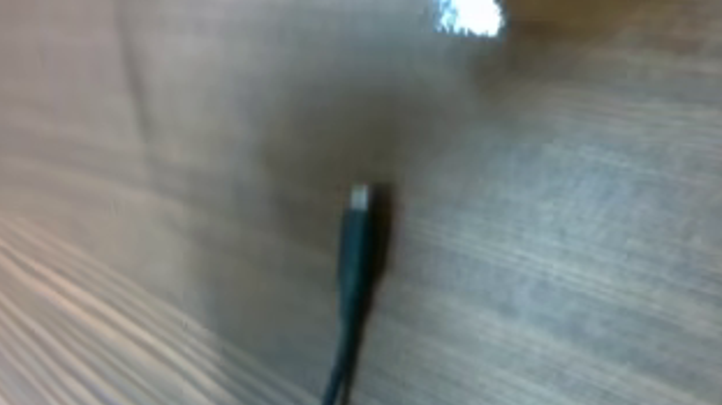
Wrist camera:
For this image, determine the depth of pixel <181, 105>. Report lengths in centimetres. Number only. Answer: 31.2
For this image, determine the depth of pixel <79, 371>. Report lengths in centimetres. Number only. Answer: 34.1
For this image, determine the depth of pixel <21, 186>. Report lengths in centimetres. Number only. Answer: 39.7
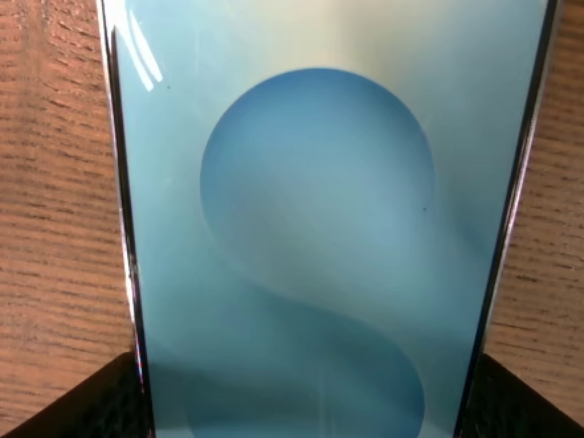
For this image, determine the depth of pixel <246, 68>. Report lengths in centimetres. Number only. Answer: 6.7
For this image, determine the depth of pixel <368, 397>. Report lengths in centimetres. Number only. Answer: 8.5
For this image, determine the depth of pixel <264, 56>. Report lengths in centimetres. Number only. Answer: 6.6
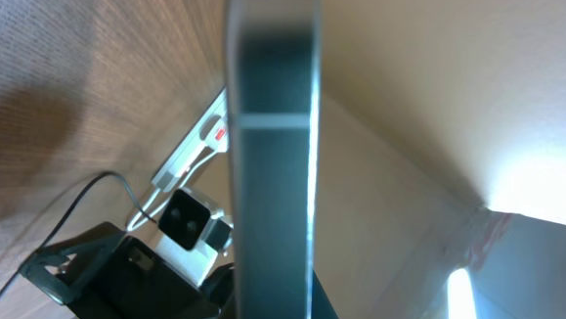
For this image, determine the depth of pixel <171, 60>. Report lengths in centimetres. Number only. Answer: 27.5
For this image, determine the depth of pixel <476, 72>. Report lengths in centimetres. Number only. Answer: 45.6
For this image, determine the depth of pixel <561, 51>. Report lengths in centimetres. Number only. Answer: 34.2
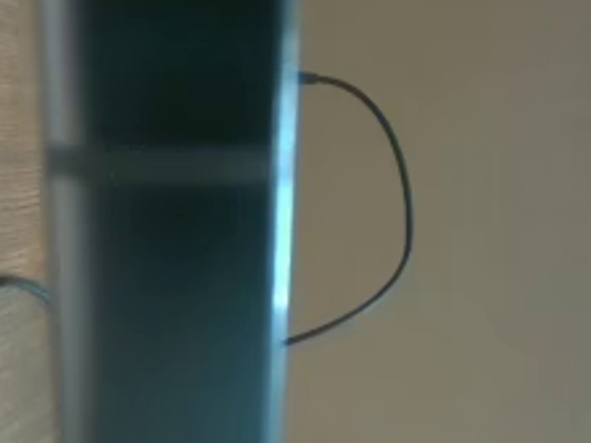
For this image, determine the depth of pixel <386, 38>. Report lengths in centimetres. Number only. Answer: 83.4
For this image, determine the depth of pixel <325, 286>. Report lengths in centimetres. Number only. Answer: 86.8
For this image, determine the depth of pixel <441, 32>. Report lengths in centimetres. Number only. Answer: 83.0
